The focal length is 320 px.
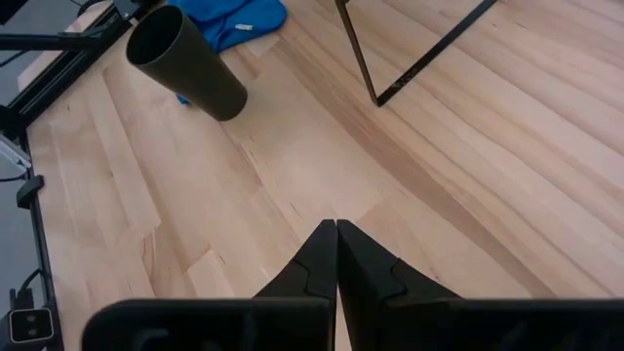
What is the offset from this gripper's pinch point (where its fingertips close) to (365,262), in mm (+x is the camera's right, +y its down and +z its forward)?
(2, 1, -35)

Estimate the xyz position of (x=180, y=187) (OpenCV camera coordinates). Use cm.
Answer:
(-17.2, 1.2, 41.5)

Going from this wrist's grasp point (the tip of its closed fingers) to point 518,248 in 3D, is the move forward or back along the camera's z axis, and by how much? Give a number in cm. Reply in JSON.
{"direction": "forward", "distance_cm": 14.8}

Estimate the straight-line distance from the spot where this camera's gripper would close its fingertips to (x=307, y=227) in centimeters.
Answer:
22.5

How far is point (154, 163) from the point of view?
44.9cm

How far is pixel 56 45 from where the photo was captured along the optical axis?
56.5 centimetres

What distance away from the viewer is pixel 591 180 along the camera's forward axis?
0.254 m

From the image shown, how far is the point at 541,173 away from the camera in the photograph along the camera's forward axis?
10.58 inches

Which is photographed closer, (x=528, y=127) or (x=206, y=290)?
(x=528, y=127)

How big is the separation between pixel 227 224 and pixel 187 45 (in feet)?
0.642

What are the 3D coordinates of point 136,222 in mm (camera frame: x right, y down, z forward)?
(-237, 60, 425)

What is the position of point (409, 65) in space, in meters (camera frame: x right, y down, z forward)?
(0.108, -0.124, 0.349)

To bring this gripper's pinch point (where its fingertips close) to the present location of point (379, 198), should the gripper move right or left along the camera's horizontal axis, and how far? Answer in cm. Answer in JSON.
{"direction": "right", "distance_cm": 5.6}

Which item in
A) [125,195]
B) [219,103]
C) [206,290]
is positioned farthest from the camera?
[125,195]

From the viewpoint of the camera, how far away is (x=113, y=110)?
0.531 metres

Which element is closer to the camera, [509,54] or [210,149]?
[509,54]

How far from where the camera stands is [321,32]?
414 millimetres

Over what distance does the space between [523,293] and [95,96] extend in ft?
2.250

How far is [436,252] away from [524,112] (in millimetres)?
152

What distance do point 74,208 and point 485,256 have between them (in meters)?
0.558

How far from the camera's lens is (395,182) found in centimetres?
31.3

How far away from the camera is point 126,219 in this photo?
1.424 feet

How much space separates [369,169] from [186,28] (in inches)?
9.01

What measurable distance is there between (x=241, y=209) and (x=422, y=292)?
1.066 ft

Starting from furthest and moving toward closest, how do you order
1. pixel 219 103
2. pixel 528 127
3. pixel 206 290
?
pixel 219 103 > pixel 206 290 > pixel 528 127

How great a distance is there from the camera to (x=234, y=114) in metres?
0.417

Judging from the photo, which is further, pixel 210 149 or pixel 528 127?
pixel 210 149
